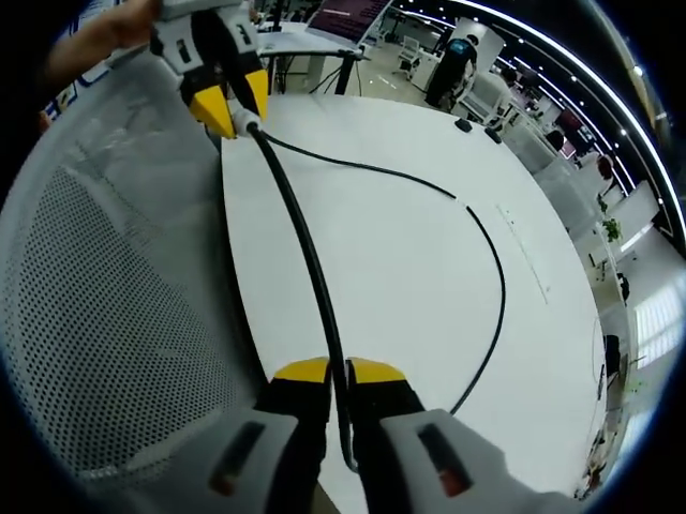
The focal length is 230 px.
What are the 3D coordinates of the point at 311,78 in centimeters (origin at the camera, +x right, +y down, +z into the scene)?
(-30.5, -172.1, 162.5)

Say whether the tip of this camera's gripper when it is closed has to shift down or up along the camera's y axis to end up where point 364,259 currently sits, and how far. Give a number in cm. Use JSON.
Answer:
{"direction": "up", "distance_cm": 6.2}

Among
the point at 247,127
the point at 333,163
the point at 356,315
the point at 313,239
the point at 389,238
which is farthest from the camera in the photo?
the point at 333,163

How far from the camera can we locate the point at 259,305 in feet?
0.75

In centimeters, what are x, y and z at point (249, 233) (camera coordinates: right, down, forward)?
(-11.7, -3.2, 26.3)

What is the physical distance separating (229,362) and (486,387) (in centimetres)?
33.1

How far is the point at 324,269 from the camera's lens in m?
0.27

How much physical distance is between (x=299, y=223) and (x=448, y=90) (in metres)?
3.48

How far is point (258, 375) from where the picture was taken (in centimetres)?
20.4

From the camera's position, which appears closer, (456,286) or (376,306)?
(376,306)

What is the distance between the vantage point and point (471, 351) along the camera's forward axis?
0.26 meters

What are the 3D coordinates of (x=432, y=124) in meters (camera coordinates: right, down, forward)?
(0.273, -0.416, 0.568)

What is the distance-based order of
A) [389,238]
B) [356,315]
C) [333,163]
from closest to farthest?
[356,315] < [389,238] < [333,163]

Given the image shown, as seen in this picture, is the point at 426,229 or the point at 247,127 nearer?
the point at 247,127

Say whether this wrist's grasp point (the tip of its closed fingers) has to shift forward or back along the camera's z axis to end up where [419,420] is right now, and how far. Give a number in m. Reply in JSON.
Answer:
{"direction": "back", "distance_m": 0.072}

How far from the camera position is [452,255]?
33.2 centimetres

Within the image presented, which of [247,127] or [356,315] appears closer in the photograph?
[247,127]

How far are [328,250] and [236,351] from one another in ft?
0.53

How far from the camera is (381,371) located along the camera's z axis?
0.307 feet

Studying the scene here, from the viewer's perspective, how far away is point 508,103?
148.5cm

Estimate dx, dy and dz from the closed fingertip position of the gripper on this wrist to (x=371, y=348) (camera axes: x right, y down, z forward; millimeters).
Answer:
(27, 37, 111)

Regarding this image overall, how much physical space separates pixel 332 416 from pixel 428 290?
198 mm

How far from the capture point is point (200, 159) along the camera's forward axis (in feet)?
0.87

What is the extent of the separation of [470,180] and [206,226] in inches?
21.55

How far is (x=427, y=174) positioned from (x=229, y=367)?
459 millimetres

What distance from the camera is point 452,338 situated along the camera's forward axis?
0.869 feet

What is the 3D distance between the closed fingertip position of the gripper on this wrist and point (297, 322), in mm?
119
